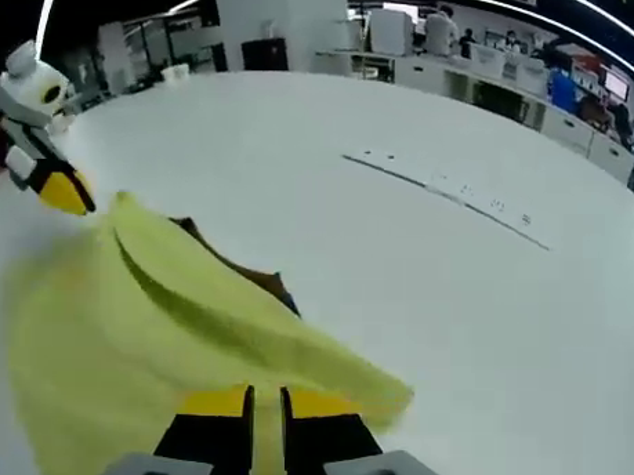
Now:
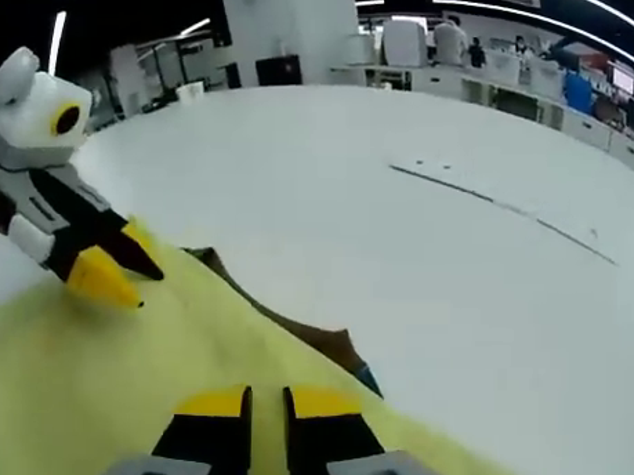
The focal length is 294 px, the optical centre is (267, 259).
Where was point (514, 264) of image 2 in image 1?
[430, 236]
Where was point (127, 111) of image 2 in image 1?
[113, 88]
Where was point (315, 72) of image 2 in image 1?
[301, 56]
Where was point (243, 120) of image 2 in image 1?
[223, 107]
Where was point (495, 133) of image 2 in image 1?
[454, 126]
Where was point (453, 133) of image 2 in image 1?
[411, 125]
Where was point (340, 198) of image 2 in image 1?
[293, 180]
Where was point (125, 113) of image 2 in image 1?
[110, 91]
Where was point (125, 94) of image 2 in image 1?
[111, 71]
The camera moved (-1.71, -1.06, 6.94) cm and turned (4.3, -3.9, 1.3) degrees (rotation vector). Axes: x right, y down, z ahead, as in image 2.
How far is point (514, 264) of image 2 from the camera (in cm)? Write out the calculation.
In image 1: (430, 236)
Lens distortion: too large to triangulate
Estimated depth ≈ 15.7 cm
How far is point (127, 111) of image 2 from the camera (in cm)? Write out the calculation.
In image 1: (113, 88)
Lens distortion: too large to triangulate
Estimated depth ≈ 484.9 cm
